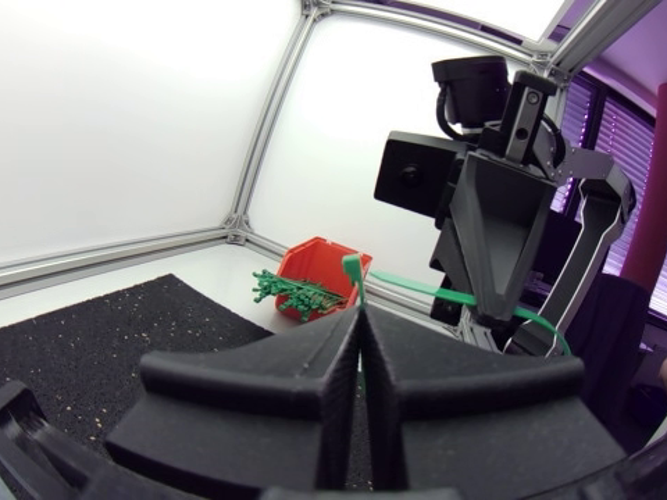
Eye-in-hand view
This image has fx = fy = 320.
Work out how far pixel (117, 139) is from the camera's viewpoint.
Pixel (117, 139) sits about 44.1 centimetres away.
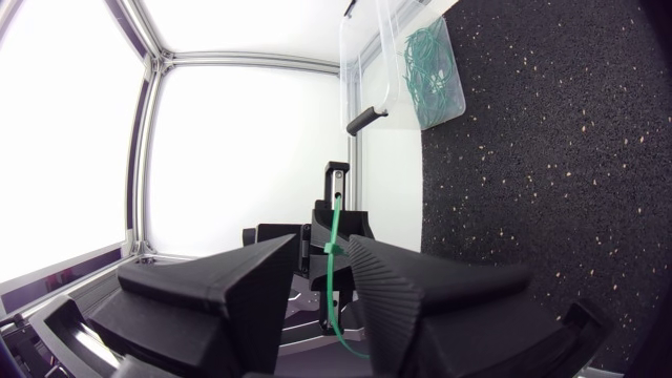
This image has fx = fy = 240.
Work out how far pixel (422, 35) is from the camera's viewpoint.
Pixel (422, 35) sits about 34.0 centimetres away.
